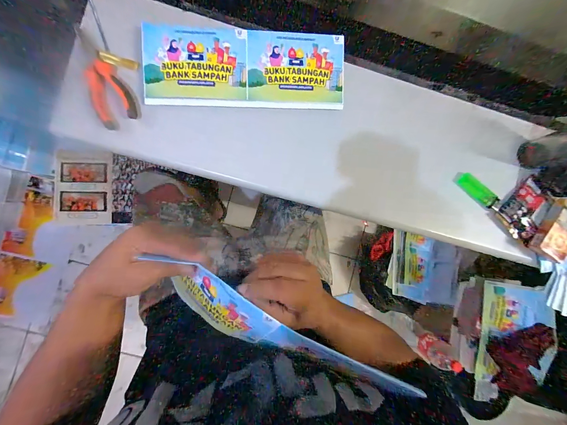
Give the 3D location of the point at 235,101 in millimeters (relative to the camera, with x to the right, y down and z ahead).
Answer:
(-75, -174, 378)

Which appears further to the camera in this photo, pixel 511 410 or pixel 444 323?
pixel 511 410

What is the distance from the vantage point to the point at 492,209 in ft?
1.38

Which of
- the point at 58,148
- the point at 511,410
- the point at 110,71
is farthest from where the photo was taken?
the point at 511,410

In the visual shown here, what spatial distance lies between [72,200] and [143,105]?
882mm

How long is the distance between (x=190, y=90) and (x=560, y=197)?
641mm

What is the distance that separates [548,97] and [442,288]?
0.67m

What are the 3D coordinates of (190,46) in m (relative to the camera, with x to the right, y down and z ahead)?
(-0.141, -0.251, 0.366)

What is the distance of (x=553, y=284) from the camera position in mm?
439

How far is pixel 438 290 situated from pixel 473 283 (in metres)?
0.14

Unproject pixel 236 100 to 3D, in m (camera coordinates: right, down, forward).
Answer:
(-0.074, -0.175, 0.378)

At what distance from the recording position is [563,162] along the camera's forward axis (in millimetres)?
414

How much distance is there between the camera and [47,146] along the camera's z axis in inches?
36.12

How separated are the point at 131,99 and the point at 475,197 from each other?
1.940ft

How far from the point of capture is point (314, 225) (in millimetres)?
496

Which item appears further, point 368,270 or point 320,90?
point 368,270

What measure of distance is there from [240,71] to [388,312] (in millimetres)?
1079

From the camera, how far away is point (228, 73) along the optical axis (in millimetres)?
374

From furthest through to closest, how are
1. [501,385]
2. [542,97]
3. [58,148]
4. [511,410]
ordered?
1. [511,410]
2. [58,148]
3. [501,385]
4. [542,97]

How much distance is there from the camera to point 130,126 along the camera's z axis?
0.38 m

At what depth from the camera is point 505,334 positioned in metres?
0.74

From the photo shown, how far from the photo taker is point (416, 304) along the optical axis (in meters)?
0.97

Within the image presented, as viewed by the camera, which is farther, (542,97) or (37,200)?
(37,200)
